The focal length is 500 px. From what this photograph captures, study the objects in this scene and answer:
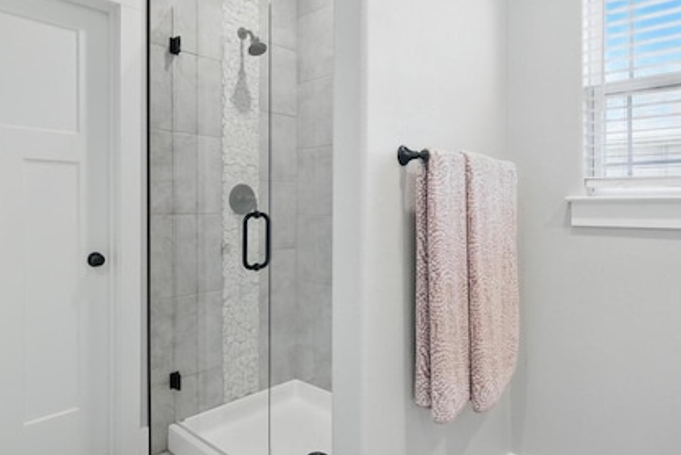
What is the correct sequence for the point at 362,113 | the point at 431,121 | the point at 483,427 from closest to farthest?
the point at 362,113, the point at 431,121, the point at 483,427

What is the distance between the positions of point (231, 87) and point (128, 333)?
114 centimetres

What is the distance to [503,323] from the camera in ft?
5.28

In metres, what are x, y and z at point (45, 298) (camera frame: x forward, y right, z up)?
(1.97, -1.18, -0.28)

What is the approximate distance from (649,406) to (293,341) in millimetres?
1265

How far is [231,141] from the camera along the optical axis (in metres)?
2.09

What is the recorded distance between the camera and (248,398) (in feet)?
7.12

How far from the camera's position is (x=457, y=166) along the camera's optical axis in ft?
4.59

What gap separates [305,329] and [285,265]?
266 mm

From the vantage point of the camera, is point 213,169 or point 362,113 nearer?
point 362,113

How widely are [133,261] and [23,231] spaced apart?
427mm

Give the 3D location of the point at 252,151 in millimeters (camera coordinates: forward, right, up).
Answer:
(2040, -364, 317)

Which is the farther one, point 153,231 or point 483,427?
point 153,231

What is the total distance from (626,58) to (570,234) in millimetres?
635

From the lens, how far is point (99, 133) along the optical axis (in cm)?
208

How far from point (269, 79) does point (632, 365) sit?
168cm

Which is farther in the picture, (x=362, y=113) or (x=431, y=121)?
(x=431, y=121)

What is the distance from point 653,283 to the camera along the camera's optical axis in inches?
65.4

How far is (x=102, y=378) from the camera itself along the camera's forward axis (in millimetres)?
2153

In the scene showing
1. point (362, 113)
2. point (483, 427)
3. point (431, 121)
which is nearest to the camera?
point (362, 113)

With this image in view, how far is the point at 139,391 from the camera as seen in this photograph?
220cm

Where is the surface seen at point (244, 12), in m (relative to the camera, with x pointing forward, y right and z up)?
(2.02, -0.40, 0.89)

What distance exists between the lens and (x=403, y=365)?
1.43m
